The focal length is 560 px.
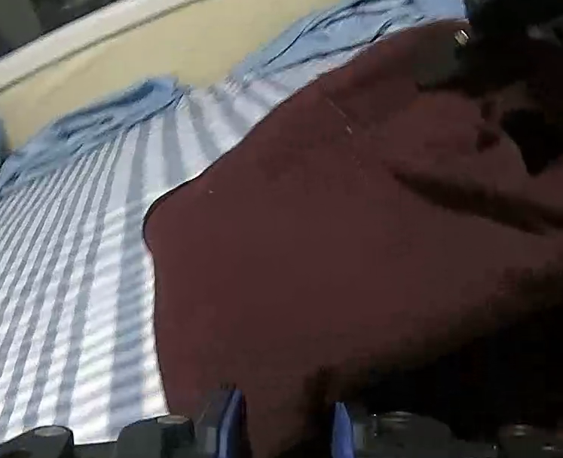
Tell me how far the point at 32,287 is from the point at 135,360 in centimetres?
29.6

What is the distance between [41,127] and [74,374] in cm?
117.9

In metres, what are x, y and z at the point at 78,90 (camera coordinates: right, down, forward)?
(-0.554, -0.381, 1.423)

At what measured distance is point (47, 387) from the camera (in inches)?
16.64

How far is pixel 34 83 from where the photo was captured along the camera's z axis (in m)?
1.383

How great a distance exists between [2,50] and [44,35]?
133 millimetres

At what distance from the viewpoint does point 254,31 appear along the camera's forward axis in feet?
4.880

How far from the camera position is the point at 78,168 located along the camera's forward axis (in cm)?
116.5

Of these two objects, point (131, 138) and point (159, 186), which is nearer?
point (159, 186)

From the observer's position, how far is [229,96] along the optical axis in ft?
3.991

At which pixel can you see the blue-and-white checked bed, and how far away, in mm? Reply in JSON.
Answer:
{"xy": [16, 311], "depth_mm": 586}

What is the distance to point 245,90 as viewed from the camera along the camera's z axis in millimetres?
1220

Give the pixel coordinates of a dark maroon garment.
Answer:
(354, 266)

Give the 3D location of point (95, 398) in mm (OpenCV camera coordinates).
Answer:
(-139, 124, 386)

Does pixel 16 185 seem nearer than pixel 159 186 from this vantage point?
No

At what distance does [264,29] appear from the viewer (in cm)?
149.0

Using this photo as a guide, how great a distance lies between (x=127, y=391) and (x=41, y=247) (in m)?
0.463

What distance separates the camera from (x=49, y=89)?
1398 mm
